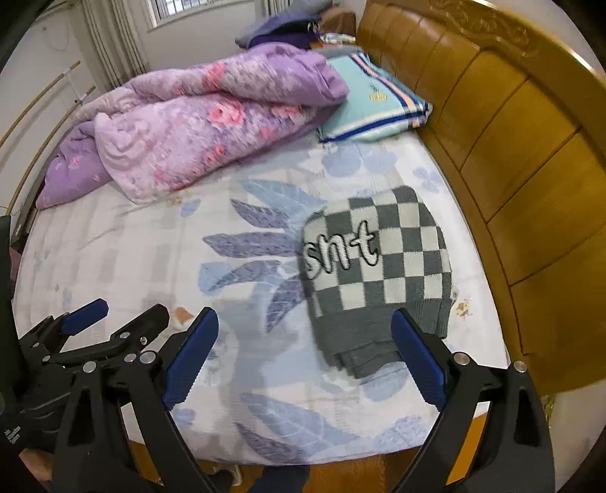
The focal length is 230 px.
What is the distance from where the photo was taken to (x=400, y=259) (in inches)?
16.33

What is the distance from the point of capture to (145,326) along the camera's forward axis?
0.364ft

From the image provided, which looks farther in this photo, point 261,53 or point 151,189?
point 151,189

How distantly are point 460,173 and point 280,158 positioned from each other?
541mm

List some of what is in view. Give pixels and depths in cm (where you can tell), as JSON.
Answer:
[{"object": "leaf-print bedsheet", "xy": [114, 247], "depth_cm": 55.6}, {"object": "teal striped pillow", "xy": [379, 106], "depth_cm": 64.1}, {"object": "folded grey-and-white checkered sweater", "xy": [379, 266], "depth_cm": 41.7}, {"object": "headboard", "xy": [530, 170]}, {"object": "bunched purple floral quilt", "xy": [197, 121], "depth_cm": 58.0}]

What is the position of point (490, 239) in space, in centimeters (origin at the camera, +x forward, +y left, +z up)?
(44.2, -47.3, 1.5)

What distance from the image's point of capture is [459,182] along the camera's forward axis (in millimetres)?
539

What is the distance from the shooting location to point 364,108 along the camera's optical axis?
654 millimetres

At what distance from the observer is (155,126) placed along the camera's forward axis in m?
0.62

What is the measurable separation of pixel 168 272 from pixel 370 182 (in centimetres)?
58.9

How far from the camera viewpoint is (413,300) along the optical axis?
0.39 m

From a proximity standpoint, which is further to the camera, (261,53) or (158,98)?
(158,98)

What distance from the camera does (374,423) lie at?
0.35 m

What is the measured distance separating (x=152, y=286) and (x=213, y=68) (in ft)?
2.17

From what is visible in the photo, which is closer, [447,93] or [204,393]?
[204,393]

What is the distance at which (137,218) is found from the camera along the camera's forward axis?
1.973ft

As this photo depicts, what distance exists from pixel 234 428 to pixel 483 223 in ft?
2.50

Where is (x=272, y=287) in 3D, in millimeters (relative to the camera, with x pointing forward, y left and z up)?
(497, 63, -92)
